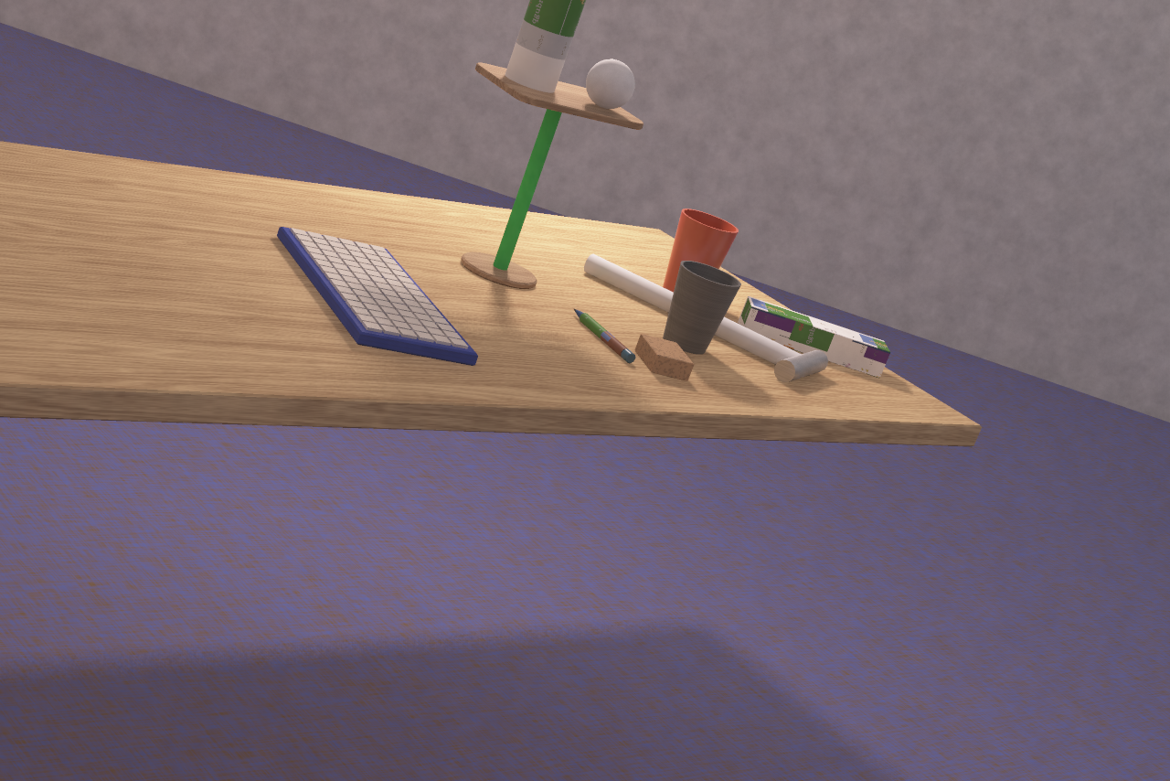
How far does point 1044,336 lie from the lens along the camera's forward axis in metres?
5.695

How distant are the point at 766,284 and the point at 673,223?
317 mm

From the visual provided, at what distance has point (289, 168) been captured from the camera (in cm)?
503.3

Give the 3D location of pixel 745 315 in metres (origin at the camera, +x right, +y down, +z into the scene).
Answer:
(0.202, -0.095, 2.529)

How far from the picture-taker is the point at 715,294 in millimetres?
2319

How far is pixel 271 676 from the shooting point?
2.593m

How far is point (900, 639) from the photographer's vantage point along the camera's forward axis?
347.1 centimetres

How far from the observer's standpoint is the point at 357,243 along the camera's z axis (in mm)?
2236

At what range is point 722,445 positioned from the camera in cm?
414.1

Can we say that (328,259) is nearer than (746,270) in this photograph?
Yes

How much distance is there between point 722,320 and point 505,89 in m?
0.409

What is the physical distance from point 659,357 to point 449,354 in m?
0.301

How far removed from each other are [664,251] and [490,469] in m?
0.876

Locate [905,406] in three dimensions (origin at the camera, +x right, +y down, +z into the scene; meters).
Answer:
(0.392, 0.020, 2.459)

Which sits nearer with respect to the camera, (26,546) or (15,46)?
(26,546)

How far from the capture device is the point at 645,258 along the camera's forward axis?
271.6 cm

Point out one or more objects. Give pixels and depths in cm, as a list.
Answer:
- ball (610, 83): 228.9 cm
- box (664, 358): 221.8 cm

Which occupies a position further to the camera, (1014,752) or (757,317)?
(1014,752)
